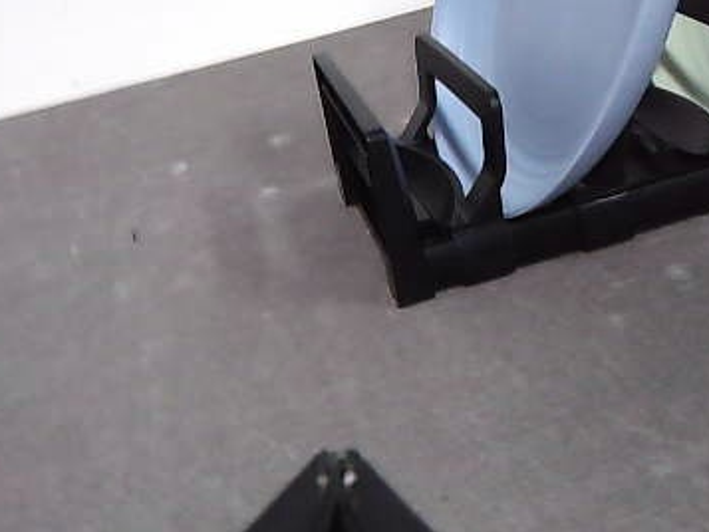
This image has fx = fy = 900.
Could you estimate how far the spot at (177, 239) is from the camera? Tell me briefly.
The spot at (177, 239) lies at roughly 476 millimeters from the camera.
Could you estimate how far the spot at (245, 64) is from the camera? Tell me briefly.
The spot at (245, 64) lies at roughly 713 millimeters from the camera.
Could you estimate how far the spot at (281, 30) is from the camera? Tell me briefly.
The spot at (281, 30) lies at roughly 741 millimeters from the camera.
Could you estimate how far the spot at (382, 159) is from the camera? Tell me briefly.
The spot at (382, 159) lies at roughly 351 millimeters from the camera.
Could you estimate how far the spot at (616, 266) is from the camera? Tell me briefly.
The spot at (616, 266) lies at roughly 378 millimeters from the camera.
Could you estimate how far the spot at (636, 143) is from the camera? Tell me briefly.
The spot at (636, 143) lies at roughly 438 millimeters from the camera.
